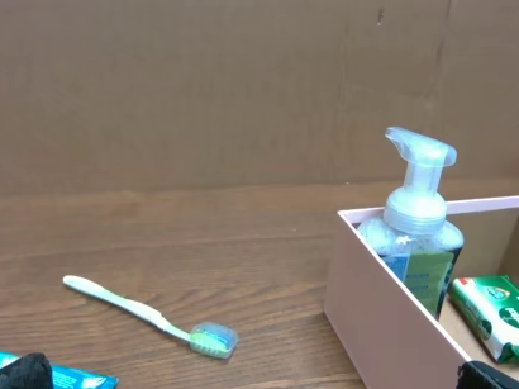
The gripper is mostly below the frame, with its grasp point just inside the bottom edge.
Approach-axis distance from fingertips to the bottle at pixel (x=412, y=236), please.
~0.193 metres.

Should the jaws be shifted right to match up with the bottle at pixel (x=412, y=236)? Answer yes or no.
Yes.

